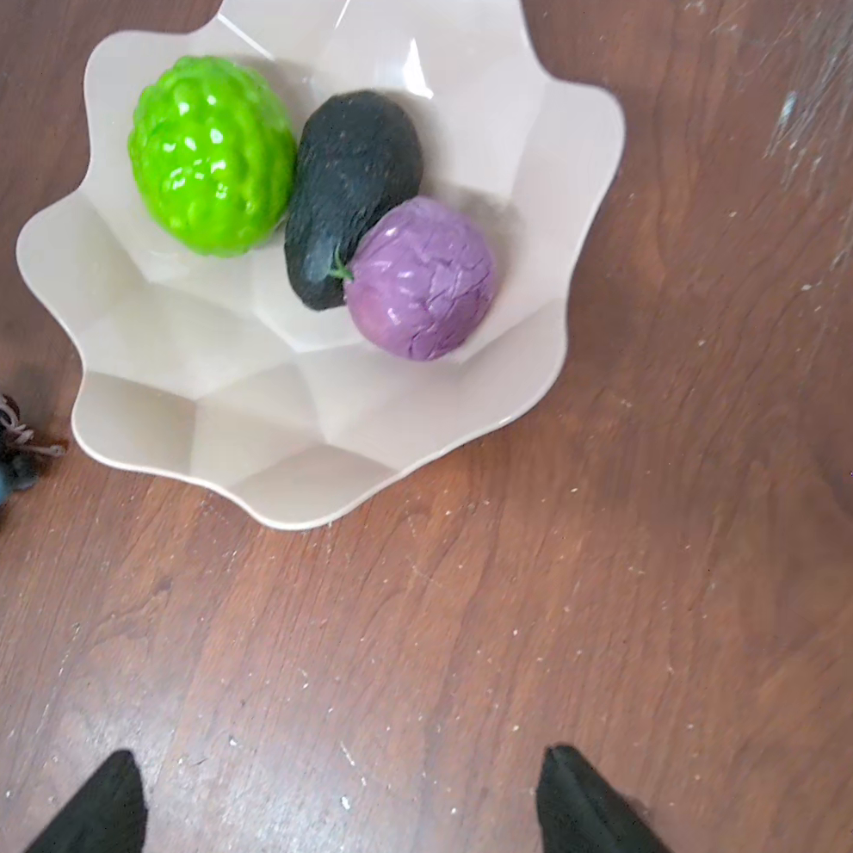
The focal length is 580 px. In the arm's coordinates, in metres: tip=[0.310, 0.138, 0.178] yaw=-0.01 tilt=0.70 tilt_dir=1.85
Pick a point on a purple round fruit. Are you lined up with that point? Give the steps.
Purple round fruit: pixel (421, 276)
Going straight down, the gripper lands at: (428, 651)
Gap right in the image: about 0.008 m
Gap up in the image: about 0.134 m
Image right, in the arm's axes = (cos(yaw), sin(yaw)) = (cos(-0.01), sin(-0.01)) = (1.000, -0.010)
Image up, in the arm's axes = (-sin(yaw), cos(yaw)) = (0.010, 1.000)
Move = gap right * image right + gap up * image up = 0.008 * (1.000, -0.010) + 0.134 * (0.010, 1.000) = (0.009, 0.134) m
Goal = tip + move = (0.310, 0.138) + (0.009, 0.134) = (0.319, 0.272) m
Length of the move = sqrt(0.009^2 + 0.134^2) = 0.134 m
Lined up (within 0.02 m)? 0.134 >= 0.02, so no
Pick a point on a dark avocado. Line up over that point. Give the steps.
Dark avocado: pixel (354, 188)
Going straight down, the gripper lands at: (428, 651)
Gap right in the image: about -0.020 m
Gap up in the image: about 0.180 m
Image right, in the arm's axes = (cos(yaw), sin(yaw)) = (cos(-0.01), sin(-0.01)) = (1.000, -0.010)
Image up, in the arm's axes = (-sin(yaw), cos(yaw)) = (0.010, 1.000)
Move = gap right * image right + gap up * image up = -0.020 * (1.000, -0.010) + 0.180 * (0.010, 1.000) = (-0.018, 0.180) m
Goal = tip + move = (0.310, 0.138) + (-0.018, 0.180) = (0.292, 0.318) m
Length of the move = sqrt((-0.018)^2 + 0.180^2) = 0.181 m
Already lined up (within 0.02 m)? 0.181 >= 0.02, so no
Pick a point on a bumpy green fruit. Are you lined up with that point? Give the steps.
Bumpy green fruit: pixel (212, 154)
Going straight down, the gripper lands at: (428, 651)
Gap right in the image: about -0.075 m
Gap up in the image: about 0.189 m
Image right, in the arm's axes = (cos(yaw), sin(yaw)) = (cos(-0.01), sin(-0.01)) = (1.000, -0.010)
Image up, in the arm's axes = (-sin(yaw), cos(yaw)) = (0.010, 1.000)
Move = gap right * image right + gap up * image up = -0.075 * (1.000, -0.010) + 0.189 * (0.010, 1.000) = (-0.073, 0.190) m
Goal = tip + move = (0.310, 0.138) + (-0.073, 0.190) = (0.237, 0.328) m
Length of the move = sqrt((-0.073)^2 + 0.190^2) = 0.204 m
Lined up (within 0.02 m)? 0.204 >= 0.02, so no
